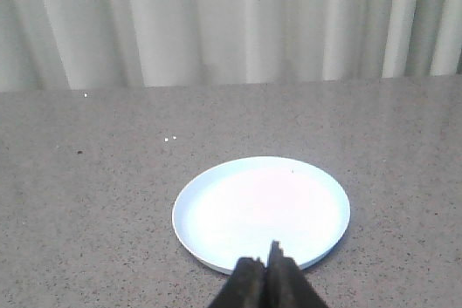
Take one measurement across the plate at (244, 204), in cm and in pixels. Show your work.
Actual span ≈ 18.5 cm
Edge pixels: (172, 220), (350, 207)
Span in the image = √((350 - 172)² + (220 - 207)²) = 178 px
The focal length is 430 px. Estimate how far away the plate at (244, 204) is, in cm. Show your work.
Distance = focal length × actual span / span in the image = 430 × 18.5 / 178 = 44.7 cm
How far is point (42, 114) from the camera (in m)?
0.69
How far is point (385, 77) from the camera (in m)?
0.75
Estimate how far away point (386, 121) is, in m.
0.62
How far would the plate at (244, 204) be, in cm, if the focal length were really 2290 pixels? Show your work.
Distance = focal length × actual span / span in the image = 2290 × 18.5 / 178 = 238.0 cm
